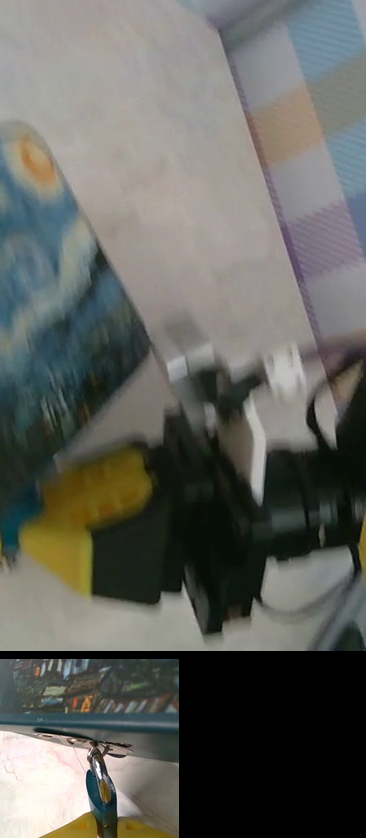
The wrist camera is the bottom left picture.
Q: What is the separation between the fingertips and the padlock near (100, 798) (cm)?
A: Around 2.1 centimeters, I'd say.
